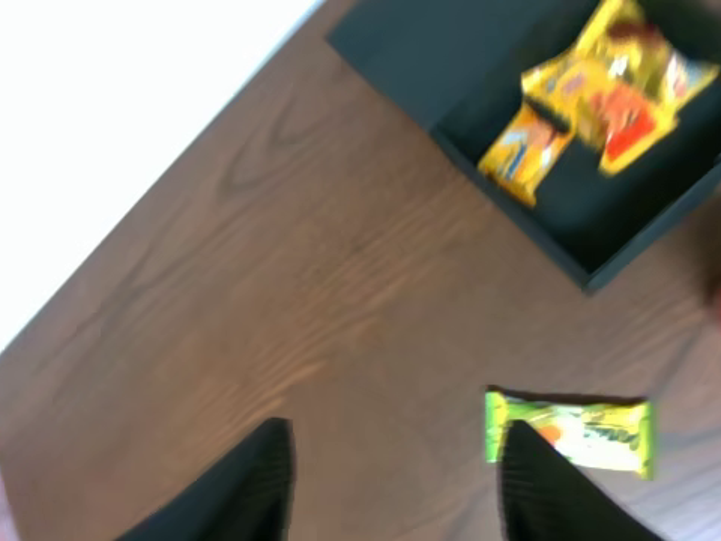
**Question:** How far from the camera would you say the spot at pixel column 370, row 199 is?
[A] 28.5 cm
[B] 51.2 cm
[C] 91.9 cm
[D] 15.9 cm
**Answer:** [B]

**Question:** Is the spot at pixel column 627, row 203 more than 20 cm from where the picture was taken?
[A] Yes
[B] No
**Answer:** [A]

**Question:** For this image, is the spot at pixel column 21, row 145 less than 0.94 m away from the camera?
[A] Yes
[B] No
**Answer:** [A]

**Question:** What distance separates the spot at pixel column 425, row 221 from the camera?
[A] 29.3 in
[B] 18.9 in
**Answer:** [B]

